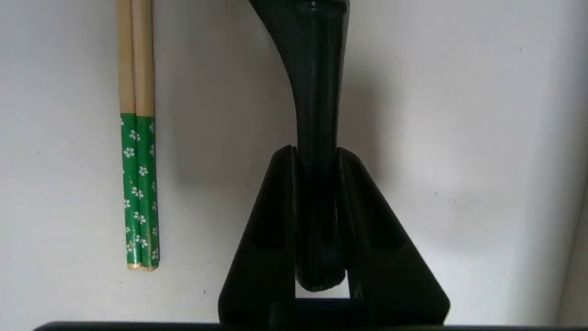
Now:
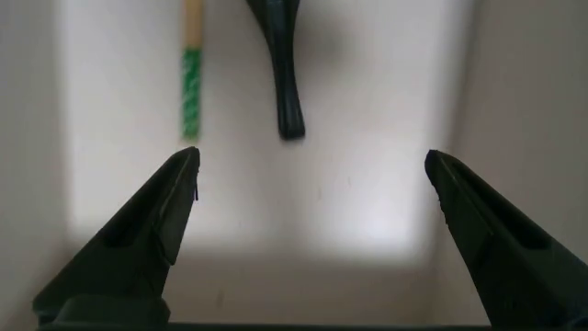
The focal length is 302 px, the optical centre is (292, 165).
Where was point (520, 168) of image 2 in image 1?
out of view
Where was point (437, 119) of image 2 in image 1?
[545, 222]
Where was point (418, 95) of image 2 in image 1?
[513, 183]
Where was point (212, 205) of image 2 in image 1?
out of view
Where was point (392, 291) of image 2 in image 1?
out of view
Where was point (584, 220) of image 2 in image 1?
out of view
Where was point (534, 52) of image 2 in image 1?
out of view
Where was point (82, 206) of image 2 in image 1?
out of view
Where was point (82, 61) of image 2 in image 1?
out of view
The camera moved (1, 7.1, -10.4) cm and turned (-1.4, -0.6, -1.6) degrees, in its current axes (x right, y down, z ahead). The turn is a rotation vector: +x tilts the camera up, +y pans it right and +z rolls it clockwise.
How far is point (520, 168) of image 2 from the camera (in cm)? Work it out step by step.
Match in image 1: out of view, so can't triangulate
Estimated depth ≈ 18.3 cm
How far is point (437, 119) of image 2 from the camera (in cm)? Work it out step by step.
Match in image 1: (545, 222)
Lens distortion: small
With the camera's turn undone = (545, 222) rotated by (1.4, 0.6, 1.6) degrees = (548, 222)
Shift in x = 548 − 437 = 111 px
Pixels from centre = 548 − 292 = 256 px
Depth = (focal length × move right − pixels from centre × move ahead) / shift = (302 × 1 − 256 × (-10.4)) / 111 = (302 − (-2662.4)) / 111 = 2964.4 / 111 = 26.7 cm
